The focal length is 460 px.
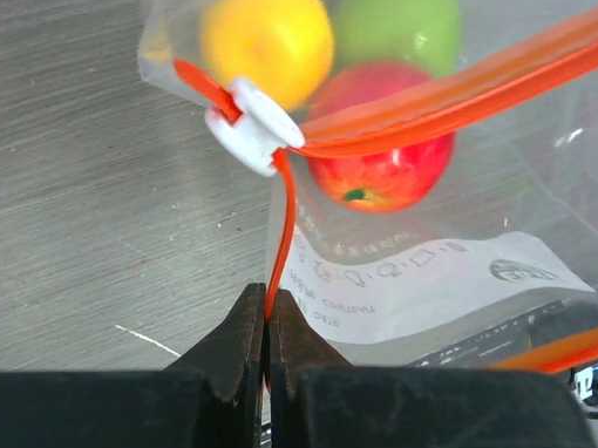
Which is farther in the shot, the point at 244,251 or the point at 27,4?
the point at 244,251

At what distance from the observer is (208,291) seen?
1.087 feet

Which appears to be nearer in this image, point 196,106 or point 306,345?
point 306,345

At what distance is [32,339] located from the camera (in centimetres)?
29.6

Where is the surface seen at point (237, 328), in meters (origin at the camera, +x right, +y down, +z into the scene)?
(-0.014, 0.024, 0.102)

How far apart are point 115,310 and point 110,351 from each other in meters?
0.031

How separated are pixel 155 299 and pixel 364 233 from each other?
166 millimetres

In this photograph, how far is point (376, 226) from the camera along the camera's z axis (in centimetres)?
36.9

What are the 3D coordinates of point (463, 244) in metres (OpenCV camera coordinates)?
(0.141, 0.018, 0.402)

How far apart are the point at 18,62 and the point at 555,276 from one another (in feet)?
1.532

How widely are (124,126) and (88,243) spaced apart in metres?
0.081

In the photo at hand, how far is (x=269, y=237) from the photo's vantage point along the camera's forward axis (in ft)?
1.110

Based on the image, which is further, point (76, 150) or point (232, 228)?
point (232, 228)

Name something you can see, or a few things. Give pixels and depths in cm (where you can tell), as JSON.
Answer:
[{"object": "red zipper strip", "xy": [287, 229]}, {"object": "red apple", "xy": [382, 164], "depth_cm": 23.6}, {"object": "yellow fruit", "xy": [265, 35], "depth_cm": 22.6}, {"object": "green fruit", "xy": [402, 18], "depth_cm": 25.6}]

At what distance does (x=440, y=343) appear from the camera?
0.414 meters

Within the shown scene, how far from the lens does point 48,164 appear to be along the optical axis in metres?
0.280

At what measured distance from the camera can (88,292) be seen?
303 millimetres

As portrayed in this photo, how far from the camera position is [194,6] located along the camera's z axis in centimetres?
29.0
